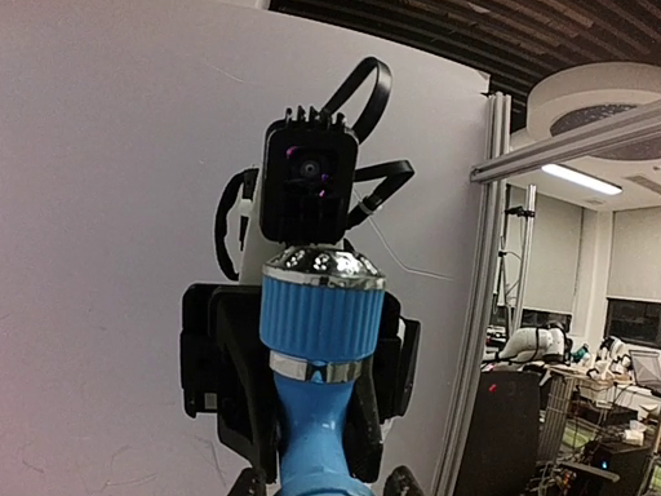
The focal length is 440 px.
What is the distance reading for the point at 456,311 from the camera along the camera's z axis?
0.768 metres

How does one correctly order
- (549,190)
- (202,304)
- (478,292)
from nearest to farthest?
1. (202,304)
2. (478,292)
3. (549,190)

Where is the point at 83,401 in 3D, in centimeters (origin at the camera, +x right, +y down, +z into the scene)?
(-40.6, 24.8, 61.2)

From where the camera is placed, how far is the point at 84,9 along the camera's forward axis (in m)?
0.630

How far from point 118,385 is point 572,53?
2870mm

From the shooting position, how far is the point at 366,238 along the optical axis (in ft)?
2.403

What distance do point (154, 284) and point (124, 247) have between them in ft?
0.251

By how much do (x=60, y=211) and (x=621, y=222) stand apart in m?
6.223

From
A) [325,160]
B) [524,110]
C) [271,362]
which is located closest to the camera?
[271,362]

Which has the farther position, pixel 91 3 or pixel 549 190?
pixel 549 190

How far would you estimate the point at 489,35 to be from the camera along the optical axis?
239.3 centimetres

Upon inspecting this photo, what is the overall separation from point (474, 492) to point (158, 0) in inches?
63.11

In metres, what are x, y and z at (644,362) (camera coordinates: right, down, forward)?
(1.907, 0.678, 2.130)

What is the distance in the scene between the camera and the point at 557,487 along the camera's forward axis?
2.099 meters

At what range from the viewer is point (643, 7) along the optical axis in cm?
165.0

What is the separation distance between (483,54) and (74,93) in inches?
105.60

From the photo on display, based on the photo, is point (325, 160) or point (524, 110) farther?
point (524, 110)

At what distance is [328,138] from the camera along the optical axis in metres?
0.167

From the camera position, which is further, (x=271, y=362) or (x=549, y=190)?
(x=549, y=190)

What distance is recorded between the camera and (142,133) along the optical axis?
65.2 cm

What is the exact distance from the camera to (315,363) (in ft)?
0.402

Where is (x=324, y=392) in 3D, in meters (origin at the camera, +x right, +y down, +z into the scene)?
(-0.002, 0.042, 0.125)

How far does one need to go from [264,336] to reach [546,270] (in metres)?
5.624
